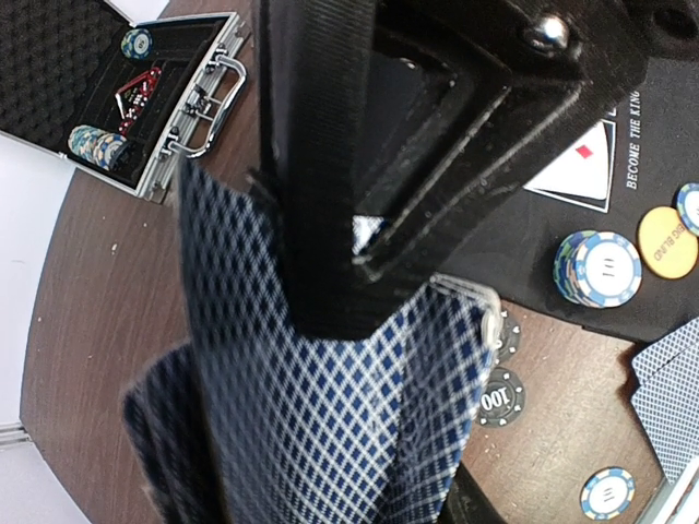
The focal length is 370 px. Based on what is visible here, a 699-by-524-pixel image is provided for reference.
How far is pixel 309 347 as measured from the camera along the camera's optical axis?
6.4 cm

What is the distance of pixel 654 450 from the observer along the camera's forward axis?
17.1cm

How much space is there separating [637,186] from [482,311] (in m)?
0.227

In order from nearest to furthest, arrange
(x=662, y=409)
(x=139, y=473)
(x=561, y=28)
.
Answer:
(x=561, y=28)
(x=662, y=409)
(x=139, y=473)

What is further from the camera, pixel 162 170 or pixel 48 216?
pixel 48 216

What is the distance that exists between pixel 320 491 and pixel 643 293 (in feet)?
0.738

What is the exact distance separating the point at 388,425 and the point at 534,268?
7.02 inches

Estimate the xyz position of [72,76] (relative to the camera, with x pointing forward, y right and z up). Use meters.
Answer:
(0.315, -0.358, 0.244)

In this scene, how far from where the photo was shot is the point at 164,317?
0.297 m

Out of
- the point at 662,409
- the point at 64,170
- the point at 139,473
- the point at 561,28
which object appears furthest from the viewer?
the point at 64,170

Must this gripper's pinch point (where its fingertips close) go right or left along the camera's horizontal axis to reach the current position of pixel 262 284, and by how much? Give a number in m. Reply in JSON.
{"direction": "left", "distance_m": 0.017}

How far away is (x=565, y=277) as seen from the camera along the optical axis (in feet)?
0.615

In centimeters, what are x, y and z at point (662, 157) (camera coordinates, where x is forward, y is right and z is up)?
(18.9, 21.3, 8.1)

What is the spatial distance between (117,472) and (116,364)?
0.126 m

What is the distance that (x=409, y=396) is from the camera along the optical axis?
0.068 metres

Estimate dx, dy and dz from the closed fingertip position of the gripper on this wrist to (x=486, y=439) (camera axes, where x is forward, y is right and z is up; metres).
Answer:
(0.116, 0.080, -0.054)

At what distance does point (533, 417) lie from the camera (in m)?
0.202

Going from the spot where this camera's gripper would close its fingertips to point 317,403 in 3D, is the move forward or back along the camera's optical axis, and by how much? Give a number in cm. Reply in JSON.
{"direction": "back", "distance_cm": 2.9}

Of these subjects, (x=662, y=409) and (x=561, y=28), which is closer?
(x=561, y=28)

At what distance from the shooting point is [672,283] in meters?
0.178

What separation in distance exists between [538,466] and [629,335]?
10.1cm

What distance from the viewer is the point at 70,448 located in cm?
33.3

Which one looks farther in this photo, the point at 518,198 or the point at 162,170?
the point at 162,170

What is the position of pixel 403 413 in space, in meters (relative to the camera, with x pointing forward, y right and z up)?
(0.068, 0.009, -0.028)

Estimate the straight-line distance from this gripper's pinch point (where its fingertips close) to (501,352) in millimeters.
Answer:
148

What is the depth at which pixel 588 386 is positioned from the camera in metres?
0.194

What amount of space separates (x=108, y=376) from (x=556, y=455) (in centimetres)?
41.0
